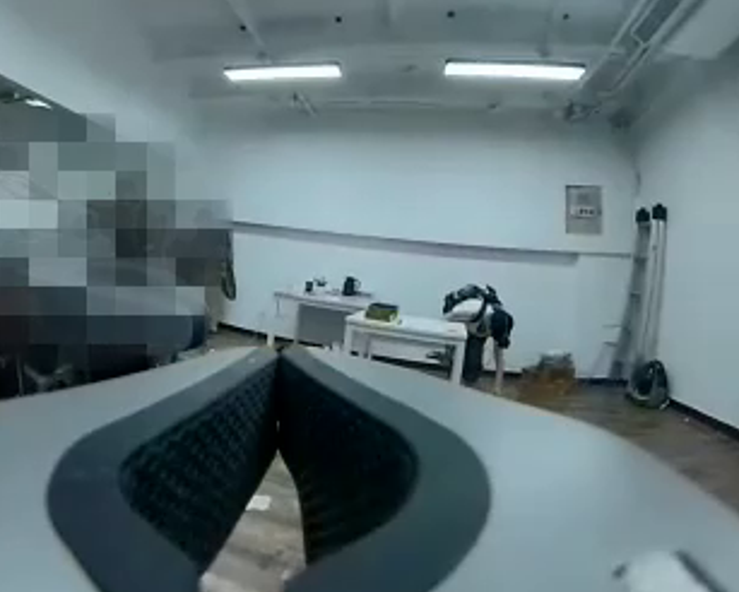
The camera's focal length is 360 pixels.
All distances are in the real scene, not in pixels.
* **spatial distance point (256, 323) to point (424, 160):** 301cm
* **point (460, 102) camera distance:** 403cm
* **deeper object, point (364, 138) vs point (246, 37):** Point (364, 138)
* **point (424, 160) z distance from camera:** 428cm
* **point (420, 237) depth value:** 438cm
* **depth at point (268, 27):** 296cm
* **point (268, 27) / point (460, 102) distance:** 249cm
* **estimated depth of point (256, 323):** 475cm
